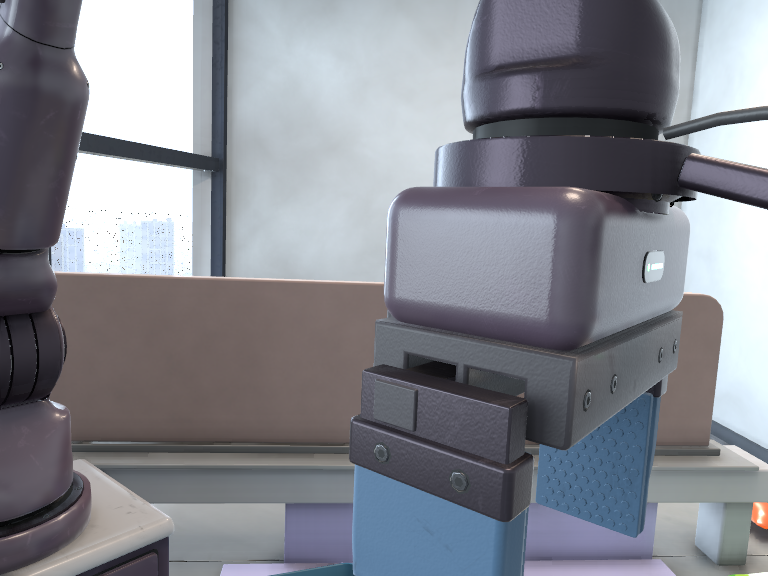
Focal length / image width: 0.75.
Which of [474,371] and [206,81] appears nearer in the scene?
[474,371]

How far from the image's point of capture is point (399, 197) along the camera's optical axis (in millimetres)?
142

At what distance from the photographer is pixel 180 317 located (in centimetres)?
65.7

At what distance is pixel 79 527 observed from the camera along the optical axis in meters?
0.433

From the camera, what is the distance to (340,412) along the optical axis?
687 millimetres

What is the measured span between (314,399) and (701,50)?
3938 mm

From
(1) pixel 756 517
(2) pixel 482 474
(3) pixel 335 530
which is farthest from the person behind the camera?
(1) pixel 756 517

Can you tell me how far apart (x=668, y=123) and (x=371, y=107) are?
354.9cm

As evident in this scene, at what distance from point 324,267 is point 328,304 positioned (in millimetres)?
2978

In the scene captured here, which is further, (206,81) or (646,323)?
(206,81)

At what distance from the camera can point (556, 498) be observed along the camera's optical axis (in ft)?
0.726

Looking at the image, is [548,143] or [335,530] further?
[335,530]

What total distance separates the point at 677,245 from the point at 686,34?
13.862ft

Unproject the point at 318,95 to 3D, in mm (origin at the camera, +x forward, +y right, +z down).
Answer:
(3497, -394, -1158)

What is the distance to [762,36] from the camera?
10.195ft

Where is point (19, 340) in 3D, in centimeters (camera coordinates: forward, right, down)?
(39.9, -25.0, 3.6)

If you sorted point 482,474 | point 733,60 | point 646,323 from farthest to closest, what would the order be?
point 733,60, point 646,323, point 482,474

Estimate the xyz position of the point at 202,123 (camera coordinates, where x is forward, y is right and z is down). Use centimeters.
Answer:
(345.9, -107.9, -97.8)

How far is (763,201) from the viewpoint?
121 millimetres

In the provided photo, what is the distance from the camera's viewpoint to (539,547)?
716 mm

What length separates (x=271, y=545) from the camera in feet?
2.437

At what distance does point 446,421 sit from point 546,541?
686mm

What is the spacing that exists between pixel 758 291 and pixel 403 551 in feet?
11.646
